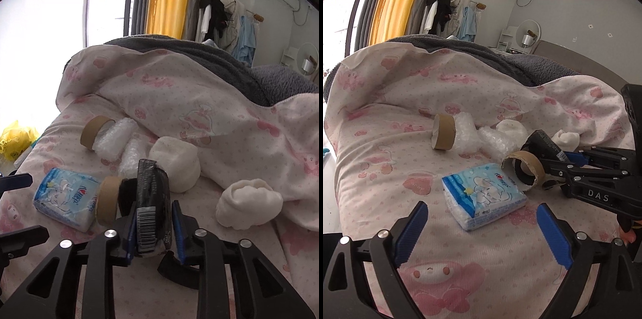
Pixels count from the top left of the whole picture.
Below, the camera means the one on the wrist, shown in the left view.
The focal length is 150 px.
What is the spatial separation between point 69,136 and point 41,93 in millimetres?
1412

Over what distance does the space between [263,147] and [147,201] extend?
0.153 metres

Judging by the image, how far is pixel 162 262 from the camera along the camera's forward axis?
0.105 metres

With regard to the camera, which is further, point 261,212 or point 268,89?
point 268,89

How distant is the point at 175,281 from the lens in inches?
3.90

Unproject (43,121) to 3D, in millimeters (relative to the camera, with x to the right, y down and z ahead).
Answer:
(-1024, -347, 1012)

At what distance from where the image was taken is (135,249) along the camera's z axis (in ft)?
0.280

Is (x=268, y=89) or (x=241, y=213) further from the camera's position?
(x=268, y=89)

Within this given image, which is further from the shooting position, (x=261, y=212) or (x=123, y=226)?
(x=261, y=212)

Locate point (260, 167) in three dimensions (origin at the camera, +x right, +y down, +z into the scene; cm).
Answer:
(12.3, 0.8, 15.5)

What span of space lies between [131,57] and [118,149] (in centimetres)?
21.8

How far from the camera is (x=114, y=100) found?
0.294 m

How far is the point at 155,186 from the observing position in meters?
0.107

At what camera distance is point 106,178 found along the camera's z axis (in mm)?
128

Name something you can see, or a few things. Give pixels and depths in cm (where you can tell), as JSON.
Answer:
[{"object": "yellow bag", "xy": [15, 142]}, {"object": "black snack wrapper", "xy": [153, 196], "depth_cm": 10.3}, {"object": "brown tape core", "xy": [107, 201], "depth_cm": 11.0}, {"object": "rumpled duvet", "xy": [205, 102], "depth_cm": 19.3}]

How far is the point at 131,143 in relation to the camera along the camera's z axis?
187 mm

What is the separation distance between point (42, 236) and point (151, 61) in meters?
0.323

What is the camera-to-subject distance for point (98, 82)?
311 mm
